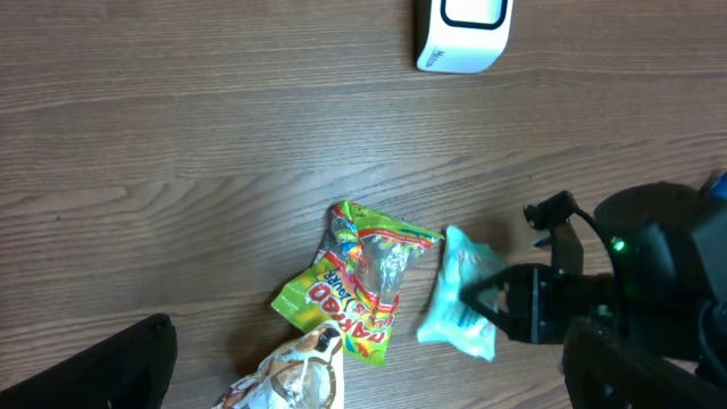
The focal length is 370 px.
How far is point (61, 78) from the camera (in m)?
0.362
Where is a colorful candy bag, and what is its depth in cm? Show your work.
Location: (344, 290)
Edge pixels: (334, 320), (382, 214)
Size in the image = √((382 - 334)² + (320 - 214)²) = 116 px
True size ≈ 11.7 cm
Depth = focal length · true size / size in the image = 370 · 11.7 / 116 = 37.3 cm
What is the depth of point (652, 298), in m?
0.247
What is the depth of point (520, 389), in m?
0.443
